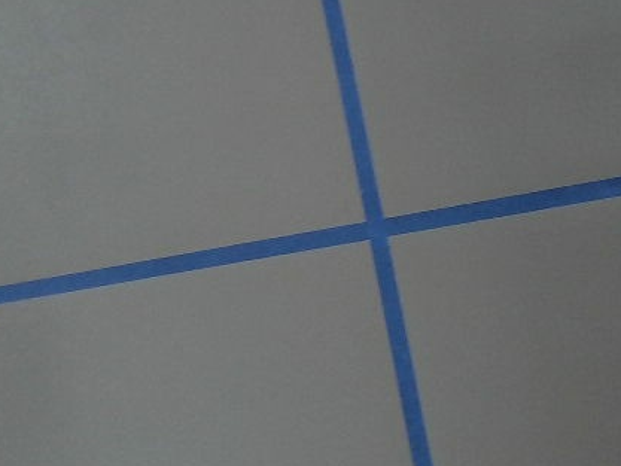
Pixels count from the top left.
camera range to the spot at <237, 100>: 393 mm
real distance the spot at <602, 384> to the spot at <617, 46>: 179 mm
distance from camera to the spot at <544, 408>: 369 mm
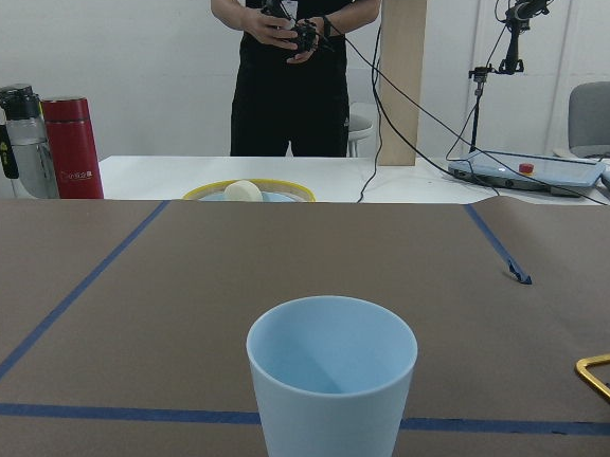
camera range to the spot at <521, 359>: 345 mm
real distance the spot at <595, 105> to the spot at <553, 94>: 520 mm
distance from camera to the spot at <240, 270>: 481 mm
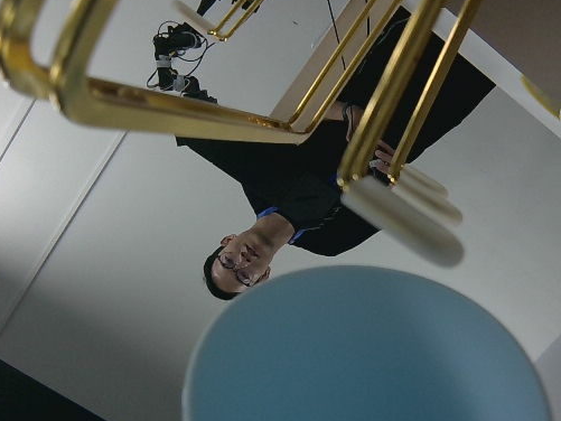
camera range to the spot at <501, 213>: 2553 mm
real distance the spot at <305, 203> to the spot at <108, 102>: 1090 mm
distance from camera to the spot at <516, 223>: 2560 mm
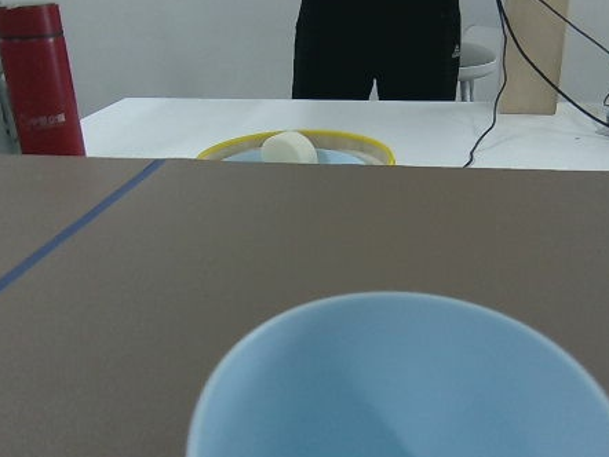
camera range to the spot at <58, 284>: 381 mm
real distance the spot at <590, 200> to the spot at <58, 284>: 360 mm
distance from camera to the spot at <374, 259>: 387 mm
